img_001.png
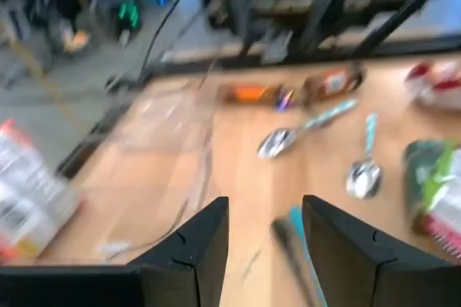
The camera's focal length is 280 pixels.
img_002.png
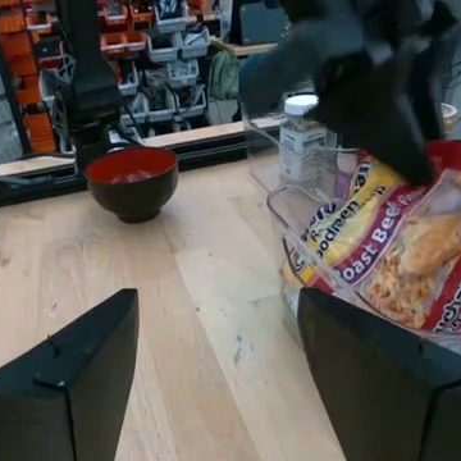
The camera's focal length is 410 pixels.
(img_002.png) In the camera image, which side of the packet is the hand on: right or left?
left
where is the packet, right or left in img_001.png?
left
